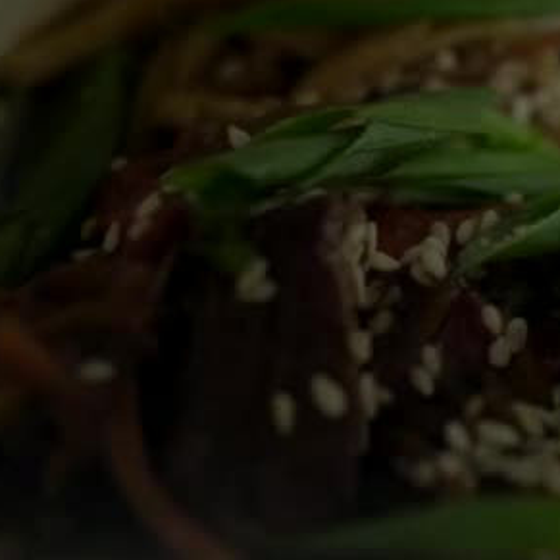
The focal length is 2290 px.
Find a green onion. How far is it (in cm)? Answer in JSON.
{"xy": [441, 4], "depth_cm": 21.3}
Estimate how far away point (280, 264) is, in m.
0.169
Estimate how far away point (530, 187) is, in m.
0.193
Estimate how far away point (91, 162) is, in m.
0.203
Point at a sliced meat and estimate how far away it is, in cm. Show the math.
Position in the image: (266, 370)
Edge pixels: (243, 532), (308, 201)
Apparent span = sqrt((308 - 243)**2 + (532 - 201)**2) = 337 px
Actual span ~ 2.4 cm
Distance = focal length * actual span / apparent span = 2290 * 2.4 / 337 = 16.3 cm
